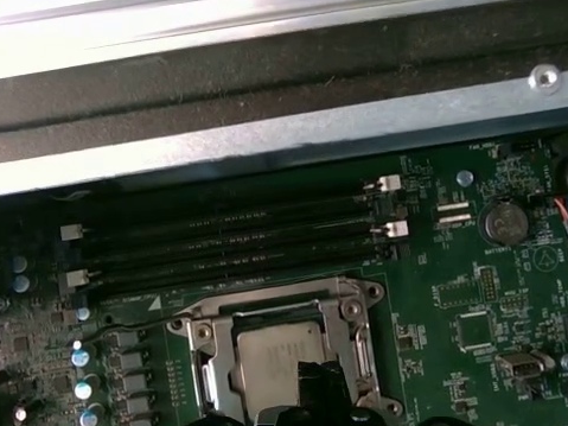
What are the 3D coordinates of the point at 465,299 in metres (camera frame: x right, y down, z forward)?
(0.087, 0.041, 0.223)

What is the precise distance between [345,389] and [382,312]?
9.7cm

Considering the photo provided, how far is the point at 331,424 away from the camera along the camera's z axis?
11.1cm

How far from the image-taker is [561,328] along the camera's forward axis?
0.732 feet

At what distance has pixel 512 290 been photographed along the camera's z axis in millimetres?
223

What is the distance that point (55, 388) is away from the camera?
0.225 meters

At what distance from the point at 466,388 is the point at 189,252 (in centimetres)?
14.7

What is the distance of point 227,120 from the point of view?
0.245 feet

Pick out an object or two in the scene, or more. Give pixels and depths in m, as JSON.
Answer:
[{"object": "cpu", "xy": [279, 364], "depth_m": 0.216}, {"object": "silvery cover", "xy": [206, 353], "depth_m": 0.223}]

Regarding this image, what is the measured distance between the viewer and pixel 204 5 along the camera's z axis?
0.791 ft

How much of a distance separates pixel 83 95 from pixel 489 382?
0.726 feet

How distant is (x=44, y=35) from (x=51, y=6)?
0.016 m

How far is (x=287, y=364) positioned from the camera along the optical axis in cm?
21.6

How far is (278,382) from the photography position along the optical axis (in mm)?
216

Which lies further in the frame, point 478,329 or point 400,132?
point 478,329

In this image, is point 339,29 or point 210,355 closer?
point 339,29

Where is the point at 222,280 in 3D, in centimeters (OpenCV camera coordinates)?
(-2.9, 3.2, 22.3)
